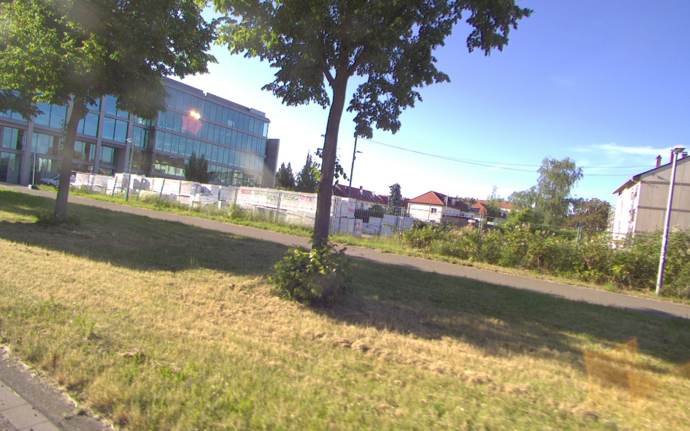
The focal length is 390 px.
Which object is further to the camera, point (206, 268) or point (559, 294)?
point (559, 294)

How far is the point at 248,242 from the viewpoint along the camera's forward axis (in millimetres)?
13881

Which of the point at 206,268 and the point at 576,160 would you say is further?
the point at 576,160

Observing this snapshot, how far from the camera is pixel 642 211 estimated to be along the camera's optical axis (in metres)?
44.4

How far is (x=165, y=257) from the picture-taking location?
9.88m

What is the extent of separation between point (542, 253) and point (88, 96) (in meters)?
17.1

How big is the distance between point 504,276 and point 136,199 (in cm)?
2618

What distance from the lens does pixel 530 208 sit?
1971 inches

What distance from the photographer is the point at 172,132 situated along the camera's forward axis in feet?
209

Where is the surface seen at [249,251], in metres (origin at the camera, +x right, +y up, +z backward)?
(-2.84, -1.04, -11.65)

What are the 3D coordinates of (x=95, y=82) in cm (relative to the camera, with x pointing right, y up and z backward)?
(-703, 361, -1106)

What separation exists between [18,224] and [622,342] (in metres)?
15.8

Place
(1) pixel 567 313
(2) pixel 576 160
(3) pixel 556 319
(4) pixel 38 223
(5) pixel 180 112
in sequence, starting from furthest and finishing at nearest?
1. (5) pixel 180 112
2. (2) pixel 576 160
3. (4) pixel 38 223
4. (1) pixel 567 313
5. (3) pixel 556 319

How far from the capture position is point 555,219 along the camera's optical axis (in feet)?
156

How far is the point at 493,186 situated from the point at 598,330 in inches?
1056

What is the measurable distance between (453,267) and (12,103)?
61.0 ft

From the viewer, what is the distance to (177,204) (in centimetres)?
2582

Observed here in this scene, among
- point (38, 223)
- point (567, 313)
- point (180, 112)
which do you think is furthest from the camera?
point (180, 112)

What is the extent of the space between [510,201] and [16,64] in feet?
178

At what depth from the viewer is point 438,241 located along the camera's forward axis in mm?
16622

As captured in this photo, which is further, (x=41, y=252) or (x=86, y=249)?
(x=86, y=249)

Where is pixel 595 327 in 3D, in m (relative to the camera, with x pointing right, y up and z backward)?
(4.59, -1.98, -7.15)

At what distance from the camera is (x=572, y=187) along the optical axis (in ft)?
162
